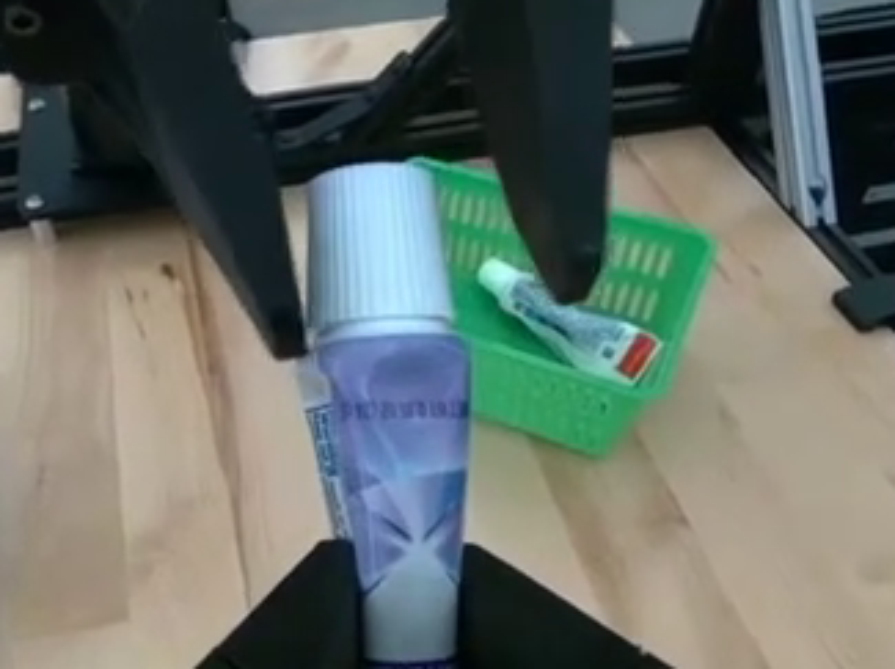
### Measure the width of the white cap @ 378,271 from the image. Answer in a sentence.
The breadth of the white cap @ 378,271 is about 1.4 centimeters.

### I need the actual distance from the green basket @ 549,400 to the small white-capped toothpaste tube @ 604,345, not the on-screen one. Answer in a sentence.
The segment joining the green basket @ 549,400 and the small white-capped toothpaste tube @ 604,345 has a length of 5.0 centimeters.

### Is the green basket @ 549,400 farther from the camera than the white cap @ 378,271, or is it the other way around? Answer in a sentence.
From the camera's viewpoint, the farther of the green basket @ 549,400 and the white cap @ 378,271 is the green basket.

### Depth reading at the small white-capped toothpaste tube @ 604,345? Answer in a sentence.
In camera coordinates, the small white-capped toothpaste tube @ 604,345 has a depth of 40.2 centimeters.

